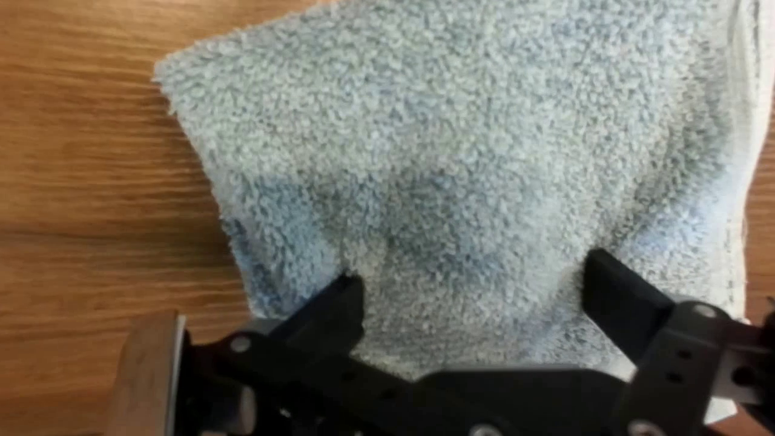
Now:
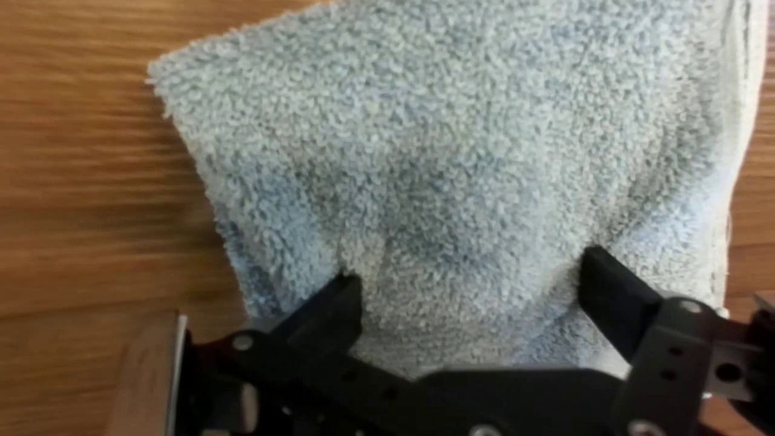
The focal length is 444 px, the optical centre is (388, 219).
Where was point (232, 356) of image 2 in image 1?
on the gripper
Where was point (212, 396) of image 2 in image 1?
on the gripper
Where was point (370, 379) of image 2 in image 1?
on the gripper
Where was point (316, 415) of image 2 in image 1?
on the gripper
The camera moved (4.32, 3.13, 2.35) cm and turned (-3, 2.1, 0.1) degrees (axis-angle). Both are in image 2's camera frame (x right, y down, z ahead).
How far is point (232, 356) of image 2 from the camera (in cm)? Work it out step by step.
In image 1: it moves with the camera, so can't triangulate
Estimated depth ~ 9.5 cm
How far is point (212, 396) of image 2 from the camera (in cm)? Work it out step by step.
In image 1: it moves with the camera, so can't triangulate
Estimated depth ~ 9.4 cm
